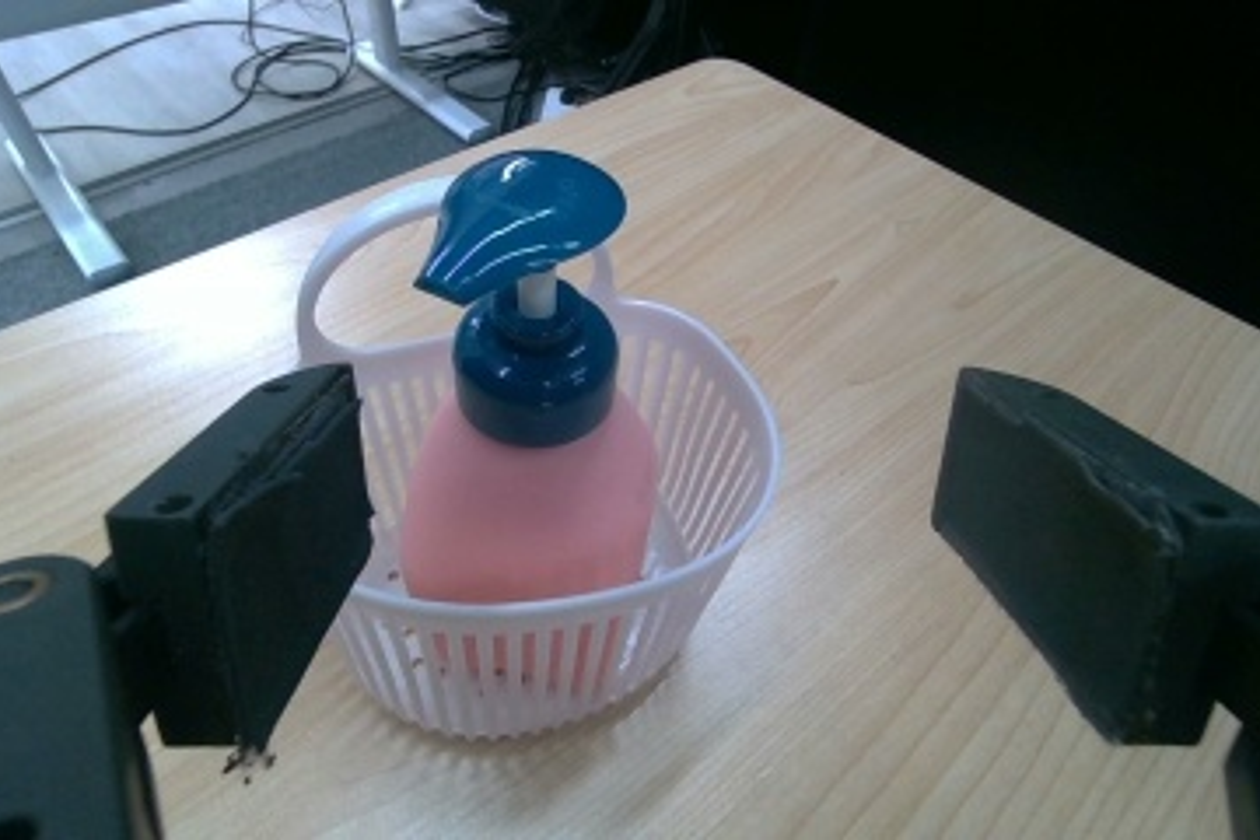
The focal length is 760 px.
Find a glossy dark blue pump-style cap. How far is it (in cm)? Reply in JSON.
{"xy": [537, 201], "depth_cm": 13.3}
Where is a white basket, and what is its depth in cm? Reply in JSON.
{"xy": [607, 635], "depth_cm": 18.9}
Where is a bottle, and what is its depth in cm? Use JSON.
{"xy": [530, 498], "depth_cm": 17.5}
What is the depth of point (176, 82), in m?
1.702
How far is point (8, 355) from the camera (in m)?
0.329
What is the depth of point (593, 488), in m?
0.179
